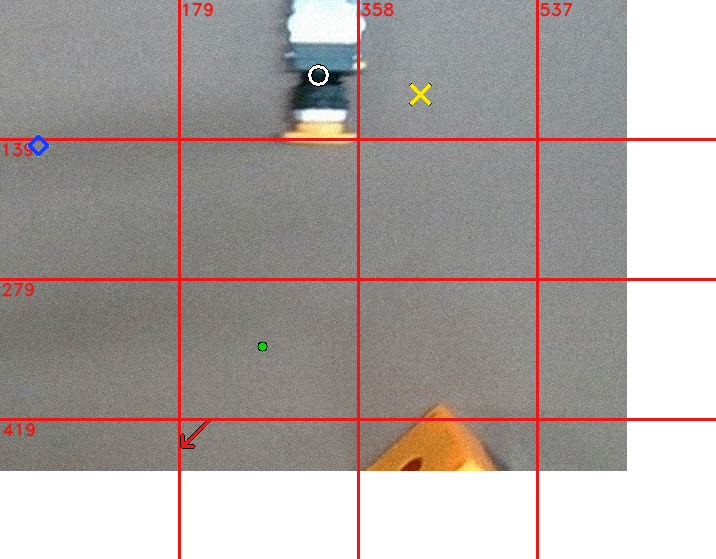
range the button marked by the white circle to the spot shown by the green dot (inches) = 6
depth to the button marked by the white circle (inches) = 19
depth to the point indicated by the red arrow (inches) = 21
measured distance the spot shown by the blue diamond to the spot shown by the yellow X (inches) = 8
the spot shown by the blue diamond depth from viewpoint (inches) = 19
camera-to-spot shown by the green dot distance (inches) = 21
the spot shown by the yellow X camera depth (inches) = 20
